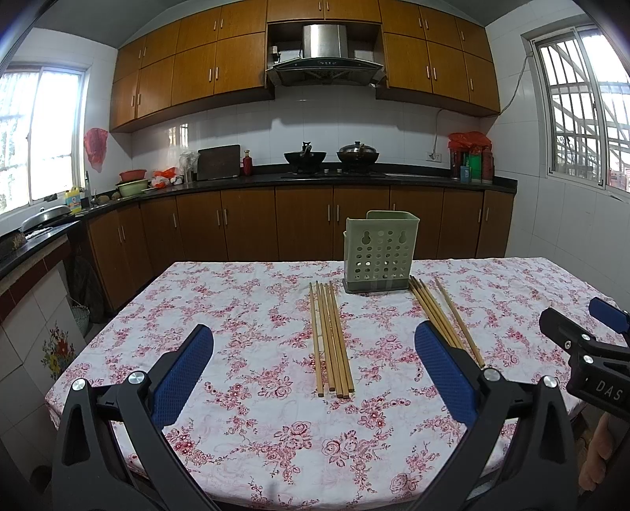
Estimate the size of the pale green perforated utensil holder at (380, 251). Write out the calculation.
Actual size ≈ 15.9 cm
Edges: (380, 292), (382, 210)
Apparent size = sqrt((382 - 380)^2 + (292 - 210)^2) = 82 px
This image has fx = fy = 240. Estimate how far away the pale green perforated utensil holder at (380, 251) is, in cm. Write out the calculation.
Depth = focal length * actual size / apparent size = 240 * 15.9 / 82 = 46.5 cm
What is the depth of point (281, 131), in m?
1.907
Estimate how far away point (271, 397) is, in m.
0.235
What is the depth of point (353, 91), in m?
1.766
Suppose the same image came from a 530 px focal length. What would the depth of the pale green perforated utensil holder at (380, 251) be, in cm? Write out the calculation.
Depth = focal length * actual size / apparent size = 530 * 15.9 / 82 = 102.8 cm
